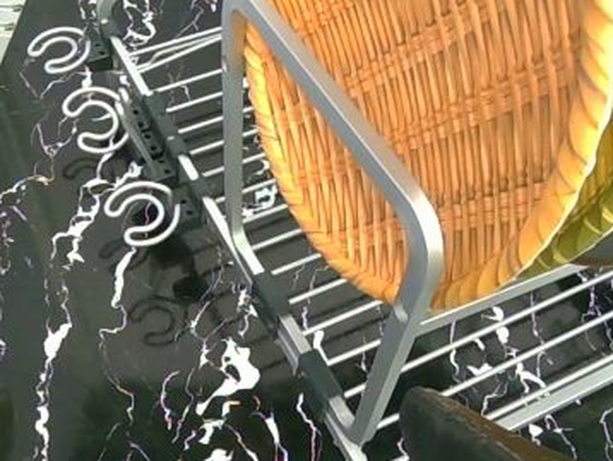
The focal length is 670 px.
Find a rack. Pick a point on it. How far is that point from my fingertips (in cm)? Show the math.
Where the fingertips would meet: at (212, 406), depth ≈ 14.9 cm
Rack: at (346, 343), depth ≈ 45.2 cm
Ahead = object depth - fingertip depth = 45.2 - 14.9 = 30.3 cm
Right of the fingertips ≈ 8.6 cm
Down from the fingertips ≈ -0.3 cm
Straight-line distance = √(ahead² + right² + down²) = √(30.3² + 8.6² + (-0.3)²) = 31.5 cm
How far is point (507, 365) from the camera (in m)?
0.44
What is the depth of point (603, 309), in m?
0.47
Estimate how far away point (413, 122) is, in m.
0.22
